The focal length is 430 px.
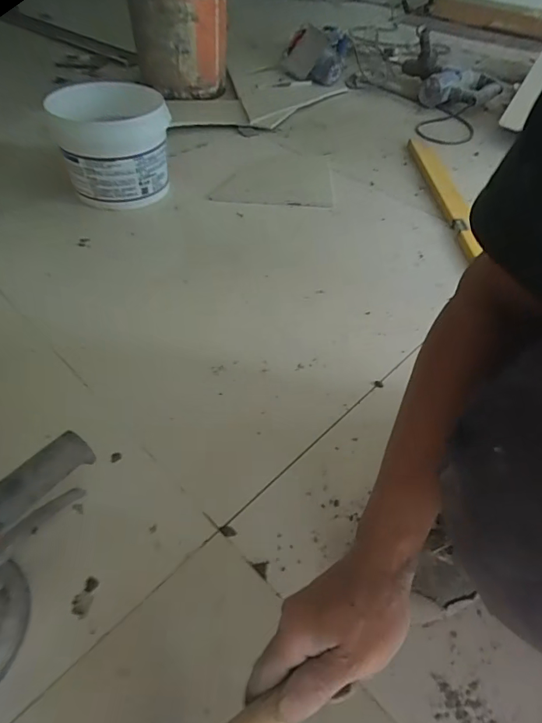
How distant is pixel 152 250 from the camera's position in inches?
33.15

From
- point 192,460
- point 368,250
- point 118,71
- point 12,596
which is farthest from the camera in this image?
point 118,71

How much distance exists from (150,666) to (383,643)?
23.6cm

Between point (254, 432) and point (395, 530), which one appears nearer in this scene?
point (395, 530)

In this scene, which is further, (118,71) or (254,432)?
(118,71)

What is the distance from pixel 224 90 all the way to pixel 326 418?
1.206m

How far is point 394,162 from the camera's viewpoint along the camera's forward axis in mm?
1151

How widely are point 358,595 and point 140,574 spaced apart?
0.254 metres

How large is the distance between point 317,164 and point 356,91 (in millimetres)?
614

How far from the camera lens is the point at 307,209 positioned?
948 mm

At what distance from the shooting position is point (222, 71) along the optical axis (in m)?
1.300

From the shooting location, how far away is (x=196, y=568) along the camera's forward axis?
0.453 metres

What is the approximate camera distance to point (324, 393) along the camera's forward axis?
0.619 metres

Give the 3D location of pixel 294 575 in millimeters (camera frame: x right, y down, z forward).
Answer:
(24, 225, 455)

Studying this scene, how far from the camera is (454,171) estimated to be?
111.0 cm

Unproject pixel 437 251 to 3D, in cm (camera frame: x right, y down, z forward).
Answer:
(33.8, -22.3, 87.9)

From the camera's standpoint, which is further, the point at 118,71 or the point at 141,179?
the point at 118,71

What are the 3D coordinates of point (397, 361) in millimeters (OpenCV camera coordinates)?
(194, 0, 667)

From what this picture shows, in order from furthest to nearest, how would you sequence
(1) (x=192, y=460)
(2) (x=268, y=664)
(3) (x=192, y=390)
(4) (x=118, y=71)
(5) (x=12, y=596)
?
(4) (x=118, y=71), (3) (x=192, y=390), (1) (x=192, y=460), (5) (x=12, y=596), (2) (x=268, y=664)

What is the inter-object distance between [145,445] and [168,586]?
0.171 m

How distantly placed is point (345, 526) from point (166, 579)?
0.201 m

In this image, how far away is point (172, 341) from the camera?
69.9 centimetres

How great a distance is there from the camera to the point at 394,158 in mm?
1162
